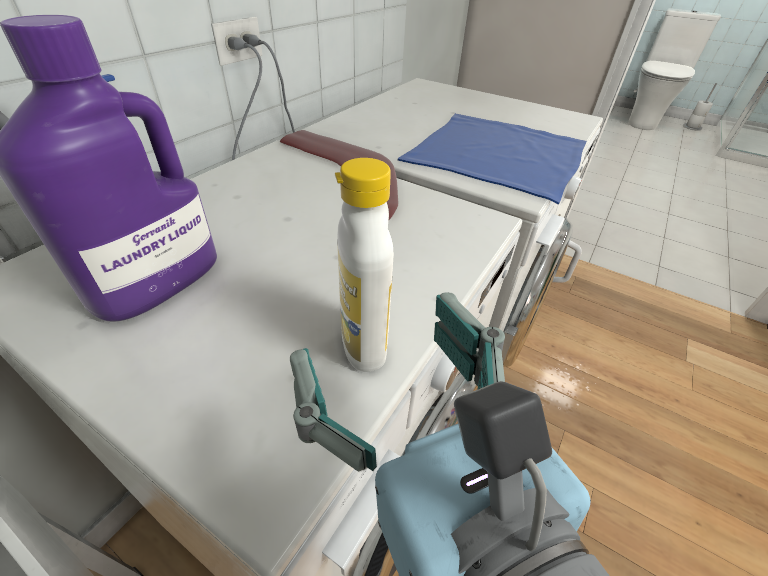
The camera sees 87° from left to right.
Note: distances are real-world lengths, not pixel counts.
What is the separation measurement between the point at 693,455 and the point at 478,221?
1210 millimetres

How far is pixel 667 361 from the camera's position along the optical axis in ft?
5.106

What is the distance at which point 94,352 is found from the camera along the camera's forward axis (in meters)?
0.436

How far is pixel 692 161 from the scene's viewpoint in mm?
2985

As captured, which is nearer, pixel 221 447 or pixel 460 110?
pixel 221 447

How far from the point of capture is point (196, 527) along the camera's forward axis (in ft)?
1.243

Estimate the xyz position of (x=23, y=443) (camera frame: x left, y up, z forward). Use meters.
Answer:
(0.684, -0.295, 0.763)

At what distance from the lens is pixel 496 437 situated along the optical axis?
13.1 cm

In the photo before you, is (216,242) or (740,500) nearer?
(216,242)

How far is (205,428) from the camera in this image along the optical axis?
377 mm

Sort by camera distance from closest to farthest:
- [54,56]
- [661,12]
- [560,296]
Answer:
[54,56] → [560,296] → [661,12]

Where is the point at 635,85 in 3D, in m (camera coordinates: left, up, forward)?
(-2.336, 1.881, 3.739)

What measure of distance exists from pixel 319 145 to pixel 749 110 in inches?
137.94

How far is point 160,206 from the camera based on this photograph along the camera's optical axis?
0.439 metres

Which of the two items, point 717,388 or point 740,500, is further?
point 717,388

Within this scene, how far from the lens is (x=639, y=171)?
111.00 inches

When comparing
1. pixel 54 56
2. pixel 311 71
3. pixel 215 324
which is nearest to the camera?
pixel 54 56

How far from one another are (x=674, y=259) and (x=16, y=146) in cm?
248.3

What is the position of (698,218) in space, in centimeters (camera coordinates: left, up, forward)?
(-185.3, 41.0, 237.2)

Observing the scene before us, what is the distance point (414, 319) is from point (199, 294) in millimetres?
273

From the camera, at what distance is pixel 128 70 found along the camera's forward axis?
67.0cm

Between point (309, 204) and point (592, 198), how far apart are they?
7.693 ft

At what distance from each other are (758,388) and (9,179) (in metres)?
2.093
